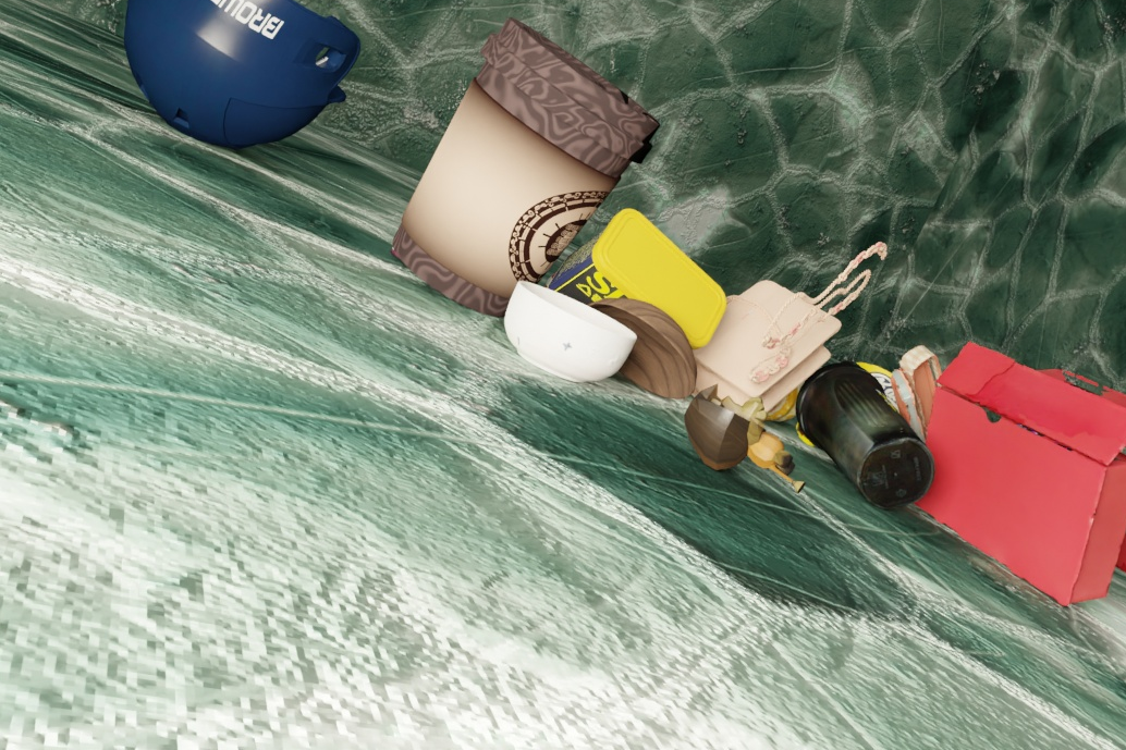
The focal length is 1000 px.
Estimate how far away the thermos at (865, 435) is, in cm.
98.1
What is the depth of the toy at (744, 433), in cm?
71.3
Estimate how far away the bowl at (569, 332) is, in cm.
79.9
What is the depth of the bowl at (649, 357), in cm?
87.5
